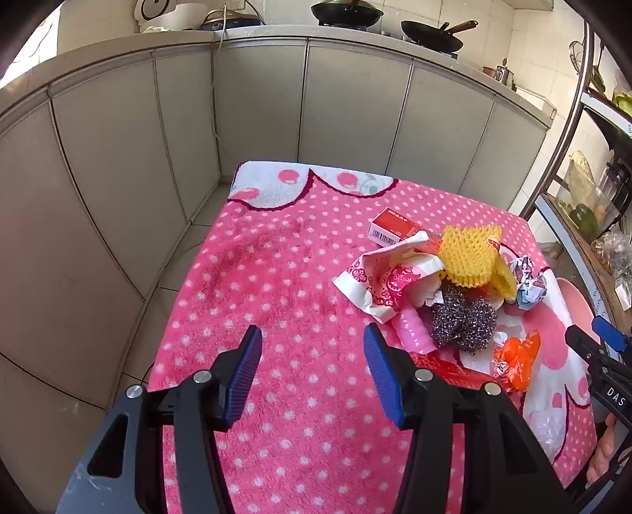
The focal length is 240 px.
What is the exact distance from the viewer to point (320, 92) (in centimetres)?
75.4

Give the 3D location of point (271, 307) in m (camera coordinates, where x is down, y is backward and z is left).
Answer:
(0.031, -0.197, 0.036)

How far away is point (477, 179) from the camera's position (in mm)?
936

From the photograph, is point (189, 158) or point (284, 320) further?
point (189, 158)

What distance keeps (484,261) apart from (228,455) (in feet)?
0.79

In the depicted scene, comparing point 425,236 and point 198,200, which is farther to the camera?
point 198,200

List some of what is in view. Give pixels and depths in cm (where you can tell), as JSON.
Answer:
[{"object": "patterned paper bag", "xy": [379, 283], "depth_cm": 18.7}, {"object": "pink dotted blanket", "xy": [277, 285], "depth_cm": 21.3}, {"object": "red box", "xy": [393, 227], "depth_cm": 23.3}, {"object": "orange wrapper", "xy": [518, 358]}, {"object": "steel scourer", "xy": [462, 320], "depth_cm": 16.0}]

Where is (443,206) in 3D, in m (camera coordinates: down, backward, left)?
(-0.093, -0.320, -0.193)

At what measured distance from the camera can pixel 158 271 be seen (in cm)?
69.4

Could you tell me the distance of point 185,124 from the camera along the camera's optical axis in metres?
0.65

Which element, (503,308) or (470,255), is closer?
(470,255)

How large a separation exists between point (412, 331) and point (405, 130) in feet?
3.11

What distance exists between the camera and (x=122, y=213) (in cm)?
46.8

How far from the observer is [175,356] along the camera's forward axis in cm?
15.3

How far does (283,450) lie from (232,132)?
1.10 m

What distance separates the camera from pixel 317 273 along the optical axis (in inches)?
8.91

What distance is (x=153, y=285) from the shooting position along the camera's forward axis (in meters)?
0.68

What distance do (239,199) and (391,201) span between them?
0.642 feet
